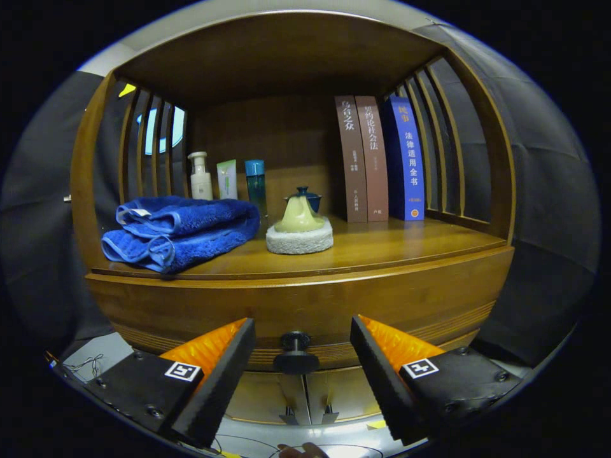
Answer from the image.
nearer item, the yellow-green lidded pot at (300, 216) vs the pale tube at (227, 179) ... the yellow-green lidded pot
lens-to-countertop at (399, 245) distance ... 20 centimetres
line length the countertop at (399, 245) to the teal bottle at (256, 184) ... 29 centimetres
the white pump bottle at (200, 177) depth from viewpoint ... 37 centimetres
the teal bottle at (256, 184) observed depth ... 39 centimetres
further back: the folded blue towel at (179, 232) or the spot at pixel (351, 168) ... the spot at pixel (351, 168)
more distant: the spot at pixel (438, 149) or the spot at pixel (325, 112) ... the spot at pixel (325, 112)
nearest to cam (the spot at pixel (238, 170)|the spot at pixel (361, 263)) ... the spot at pixel (361, 263)
